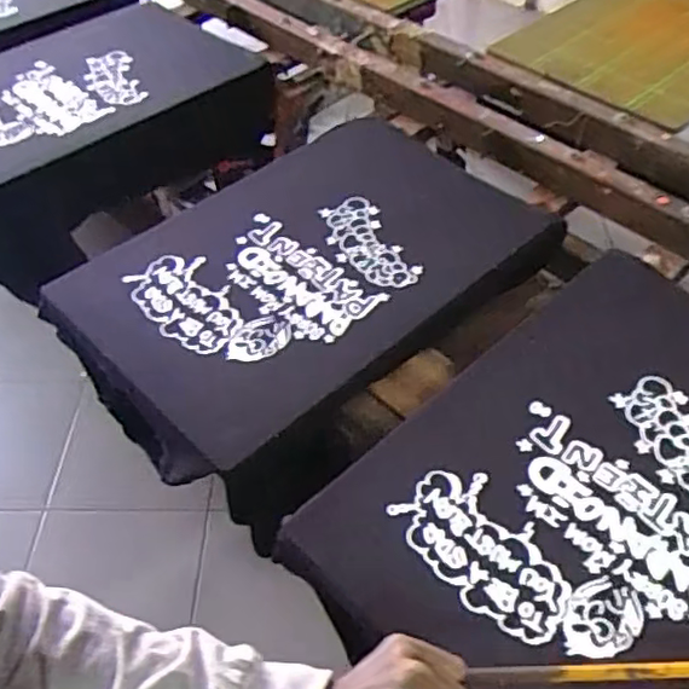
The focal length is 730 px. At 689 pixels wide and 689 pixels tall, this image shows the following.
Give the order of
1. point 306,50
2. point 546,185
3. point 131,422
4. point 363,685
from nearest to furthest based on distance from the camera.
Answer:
1. point 363,685
2. point 131,422
3. point 546,185
4. point 306,50

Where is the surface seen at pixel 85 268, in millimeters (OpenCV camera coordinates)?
(-341, -99, 956)

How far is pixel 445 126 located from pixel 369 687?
0.950 m

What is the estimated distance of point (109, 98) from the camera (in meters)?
1.224

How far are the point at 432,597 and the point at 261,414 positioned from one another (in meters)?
0.272

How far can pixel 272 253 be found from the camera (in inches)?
38.64

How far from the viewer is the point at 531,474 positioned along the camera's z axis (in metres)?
0.765

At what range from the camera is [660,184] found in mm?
1073

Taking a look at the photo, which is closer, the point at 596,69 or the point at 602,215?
the point at 602,215

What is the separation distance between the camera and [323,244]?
0.997 metres

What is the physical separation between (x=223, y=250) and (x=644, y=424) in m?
0.572

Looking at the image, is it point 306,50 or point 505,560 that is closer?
point 505,560

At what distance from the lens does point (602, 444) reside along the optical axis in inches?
30.95

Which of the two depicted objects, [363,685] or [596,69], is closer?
[363,685]

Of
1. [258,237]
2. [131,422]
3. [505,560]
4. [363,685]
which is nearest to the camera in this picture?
[363,685]

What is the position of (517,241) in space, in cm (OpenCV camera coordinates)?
(24.0, -14.3, 100.5)

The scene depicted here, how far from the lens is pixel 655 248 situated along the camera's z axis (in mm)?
1016

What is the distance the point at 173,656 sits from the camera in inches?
17.67

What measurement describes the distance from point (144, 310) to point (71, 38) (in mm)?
730

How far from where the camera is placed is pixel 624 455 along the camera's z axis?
77.6 cm

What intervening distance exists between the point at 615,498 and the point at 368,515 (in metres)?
0.254

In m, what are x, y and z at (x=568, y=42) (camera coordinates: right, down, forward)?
(0.411, -0.552, 1.332)

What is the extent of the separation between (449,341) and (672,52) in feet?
2.783
